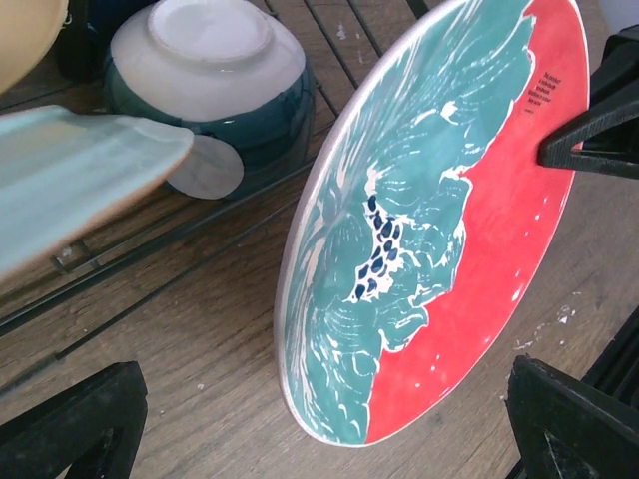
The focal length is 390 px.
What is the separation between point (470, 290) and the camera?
23.1 cm

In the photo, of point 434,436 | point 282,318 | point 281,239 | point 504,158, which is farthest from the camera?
point 434,436

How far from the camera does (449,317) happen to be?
227mm

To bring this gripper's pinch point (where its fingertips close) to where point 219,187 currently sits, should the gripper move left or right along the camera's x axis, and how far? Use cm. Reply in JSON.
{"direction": "left", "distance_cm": 5.3}

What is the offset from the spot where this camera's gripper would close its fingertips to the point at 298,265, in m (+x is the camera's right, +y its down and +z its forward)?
(-0.008, -0.028, 0.016)

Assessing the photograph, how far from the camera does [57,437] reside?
66mm

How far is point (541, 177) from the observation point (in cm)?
22.5

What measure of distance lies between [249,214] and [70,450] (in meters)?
0.212

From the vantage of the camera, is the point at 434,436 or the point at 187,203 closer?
the point at 187,203

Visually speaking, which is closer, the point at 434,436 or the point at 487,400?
the point at 434,436

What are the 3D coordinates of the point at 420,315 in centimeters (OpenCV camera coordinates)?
(5.2, 3.9, 20.8)

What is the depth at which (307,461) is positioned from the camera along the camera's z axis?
10.27 inches

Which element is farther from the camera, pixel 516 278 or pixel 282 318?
pixel 516 278

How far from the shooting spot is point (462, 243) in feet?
0.690

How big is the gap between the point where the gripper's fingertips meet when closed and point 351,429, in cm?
9.9

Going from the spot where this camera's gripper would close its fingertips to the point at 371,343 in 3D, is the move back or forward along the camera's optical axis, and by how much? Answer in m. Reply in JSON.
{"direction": "forward", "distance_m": 0.088}

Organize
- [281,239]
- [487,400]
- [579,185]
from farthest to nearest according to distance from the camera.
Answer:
[579,185], [487,400], [281,239]

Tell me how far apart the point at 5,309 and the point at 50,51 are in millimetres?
152

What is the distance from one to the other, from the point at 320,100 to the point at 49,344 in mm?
250

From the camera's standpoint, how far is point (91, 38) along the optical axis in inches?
7.79

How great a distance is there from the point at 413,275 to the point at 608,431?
125 millimetres

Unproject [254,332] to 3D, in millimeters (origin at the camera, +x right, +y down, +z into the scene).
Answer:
(-46, 60, 260)

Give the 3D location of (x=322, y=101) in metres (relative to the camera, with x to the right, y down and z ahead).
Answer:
(0.000, -0.115, 0.318)

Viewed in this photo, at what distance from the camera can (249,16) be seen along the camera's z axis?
0.194 meters

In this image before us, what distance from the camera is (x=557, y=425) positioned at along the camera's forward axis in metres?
0.075

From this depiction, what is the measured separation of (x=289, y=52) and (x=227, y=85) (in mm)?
41

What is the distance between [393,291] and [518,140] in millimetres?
105
